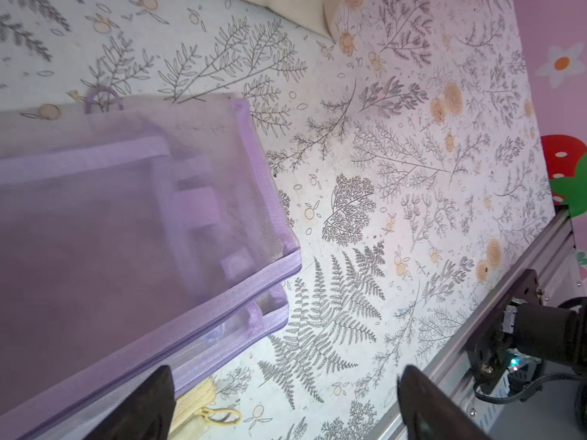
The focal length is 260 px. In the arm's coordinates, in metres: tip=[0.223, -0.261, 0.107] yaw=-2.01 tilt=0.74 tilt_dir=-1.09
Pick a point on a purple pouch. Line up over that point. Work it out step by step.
Purple pouch: at (112, 250)
Going straight down, the gripper lands at: (226, 321)
Gap right in the picture ≈ -0.064 m
Gap up in the picture ≈ 0.043 m
Picture right, in the arm's axes = (cos(yaw), sin(yaw)) = (cos(-2.01), sin(-2.01)) = (-0.425, -0.905)
Picture up, in the arm's axes = (-sin(yaw), cos(yaw)) = (0.905, -0.425)
Move = gap right × picture right + gap up × picture up = -0.064 × (-0.425, -0.905) + 0.043 × (0.905, -0.425) = (0.066, 0.040) m
Goal = tip + move = (0.223, -0.261) + (0.066, 0.040) = (0.289, -0.221) m
Distance to move = √(0.066² + 0.040²) = 0.077 m
Lined up before moving (within 0.02 m)? 0.077 ≥ 0.02, so no
